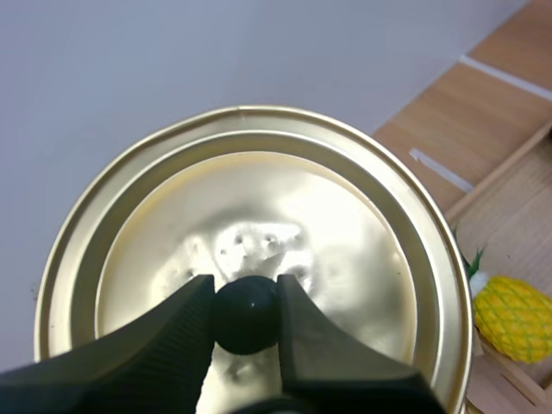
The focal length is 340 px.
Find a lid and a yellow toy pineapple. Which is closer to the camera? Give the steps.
Lid: pixel (238, 191), depth ≈ 16.2 cm
Yellow toy pineapple: pixel (512, 310), depth ≈ 25.8 cm
Compare the depths: 16.2 < 25.8
Closer: lid
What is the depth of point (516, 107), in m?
0.414
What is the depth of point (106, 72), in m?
0.207
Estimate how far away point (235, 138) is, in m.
0.161
